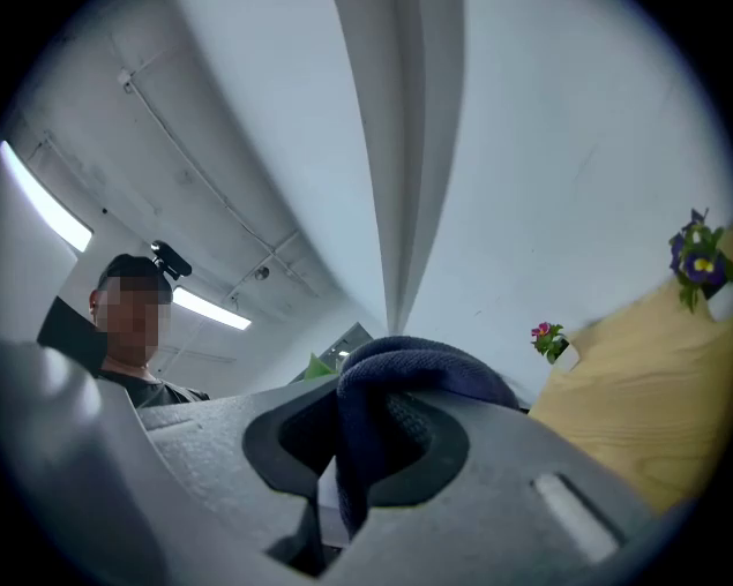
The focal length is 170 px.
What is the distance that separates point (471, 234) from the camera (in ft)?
1.667

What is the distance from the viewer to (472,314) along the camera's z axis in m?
0.830

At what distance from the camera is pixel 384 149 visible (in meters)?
0.392

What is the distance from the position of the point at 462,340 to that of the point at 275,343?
11.568 feet

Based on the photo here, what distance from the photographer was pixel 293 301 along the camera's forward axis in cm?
333.7

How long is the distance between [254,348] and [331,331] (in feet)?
6.034

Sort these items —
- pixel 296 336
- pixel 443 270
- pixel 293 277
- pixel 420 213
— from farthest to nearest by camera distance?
pixel 296 336
pixel 293 277
pixel 443 270
pixel 420 213

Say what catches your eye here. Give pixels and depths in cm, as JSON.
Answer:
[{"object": "bunched dark blue cloth", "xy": [401, 378], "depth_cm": 8.8}]

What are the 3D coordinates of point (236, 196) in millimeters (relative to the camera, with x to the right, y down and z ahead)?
(-1341, -994, 1408)

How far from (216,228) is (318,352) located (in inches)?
104.29

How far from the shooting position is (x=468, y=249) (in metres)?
0.568

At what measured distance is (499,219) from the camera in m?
0.392

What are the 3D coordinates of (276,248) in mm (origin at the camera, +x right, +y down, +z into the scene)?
(-1204, -595, 2145)

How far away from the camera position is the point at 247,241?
6.203 ft

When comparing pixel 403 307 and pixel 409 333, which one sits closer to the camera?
pixel 403 307

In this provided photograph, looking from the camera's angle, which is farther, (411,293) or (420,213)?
(411,293)

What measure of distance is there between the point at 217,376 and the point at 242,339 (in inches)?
53.82

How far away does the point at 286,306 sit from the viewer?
3274 millimetres
